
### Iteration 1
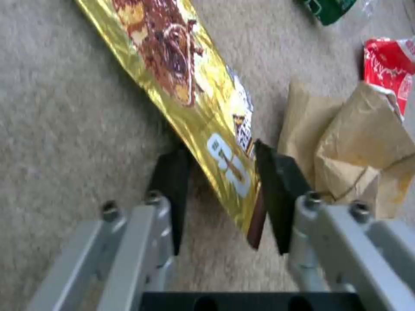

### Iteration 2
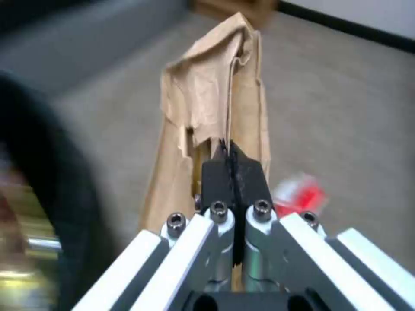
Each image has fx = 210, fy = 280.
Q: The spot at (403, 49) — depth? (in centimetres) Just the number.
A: 106.4
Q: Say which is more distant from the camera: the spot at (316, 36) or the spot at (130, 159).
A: spot at (316, 36)
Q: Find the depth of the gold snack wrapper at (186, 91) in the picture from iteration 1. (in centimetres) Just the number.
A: 11.5
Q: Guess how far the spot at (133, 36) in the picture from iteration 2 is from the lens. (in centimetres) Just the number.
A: 94.3
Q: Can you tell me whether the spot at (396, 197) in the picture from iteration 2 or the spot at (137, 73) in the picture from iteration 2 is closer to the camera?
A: spot at (396, 197) in the picture from iteration 2
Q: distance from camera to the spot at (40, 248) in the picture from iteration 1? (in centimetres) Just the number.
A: 7.8
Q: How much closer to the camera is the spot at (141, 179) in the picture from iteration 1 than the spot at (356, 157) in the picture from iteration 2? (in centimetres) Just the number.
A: 57.2
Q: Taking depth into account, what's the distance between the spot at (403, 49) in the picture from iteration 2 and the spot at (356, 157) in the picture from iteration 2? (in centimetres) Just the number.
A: 75.9
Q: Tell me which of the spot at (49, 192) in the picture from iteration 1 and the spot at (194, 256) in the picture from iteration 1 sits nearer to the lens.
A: spot at (49, 192) in the picture from iteration 1
